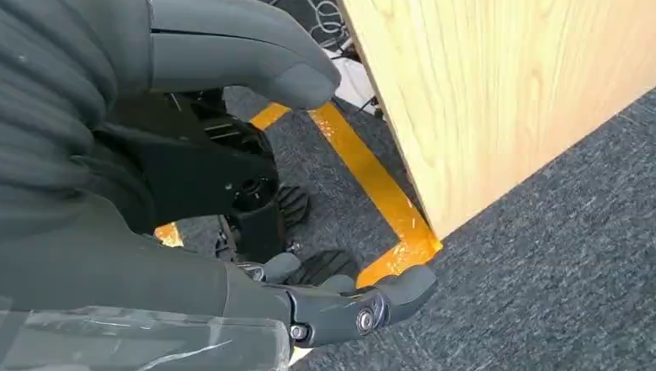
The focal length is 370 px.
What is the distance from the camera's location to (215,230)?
86.4 cm

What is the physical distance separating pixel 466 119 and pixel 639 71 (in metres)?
0.365

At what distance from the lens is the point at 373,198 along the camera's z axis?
0.733 metres

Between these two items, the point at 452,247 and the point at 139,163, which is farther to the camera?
the point at 452,247

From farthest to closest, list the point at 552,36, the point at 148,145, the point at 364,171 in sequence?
the point at 364,171 → the point at 552,36 → the point at 148,145

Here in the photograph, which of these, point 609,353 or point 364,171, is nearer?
point 609,353

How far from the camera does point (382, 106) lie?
0.341 m

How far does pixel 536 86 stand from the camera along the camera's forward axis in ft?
1.401

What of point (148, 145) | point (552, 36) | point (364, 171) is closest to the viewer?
point (148, 145)

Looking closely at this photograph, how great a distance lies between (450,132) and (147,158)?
30.8 cm

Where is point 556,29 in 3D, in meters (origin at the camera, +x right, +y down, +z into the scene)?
(0.240, -0.164, 0.371)

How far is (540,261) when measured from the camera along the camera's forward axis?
1.844 ft

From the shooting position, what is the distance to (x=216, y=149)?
0.302 m

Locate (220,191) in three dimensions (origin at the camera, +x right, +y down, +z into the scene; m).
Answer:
(-0.098, 0.005, 0.336)

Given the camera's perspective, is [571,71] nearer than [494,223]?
Yes

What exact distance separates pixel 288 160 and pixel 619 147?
632 millimetres

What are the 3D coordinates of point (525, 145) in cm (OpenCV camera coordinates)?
(29.0, -5.9, 52.5)

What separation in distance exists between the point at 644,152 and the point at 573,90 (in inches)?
8.86

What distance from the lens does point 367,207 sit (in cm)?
73.0

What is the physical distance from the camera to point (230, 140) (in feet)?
1.105

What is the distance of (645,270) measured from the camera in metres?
0.512

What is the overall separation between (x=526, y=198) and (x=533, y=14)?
35.6 cm

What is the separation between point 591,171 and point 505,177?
0.519 ft
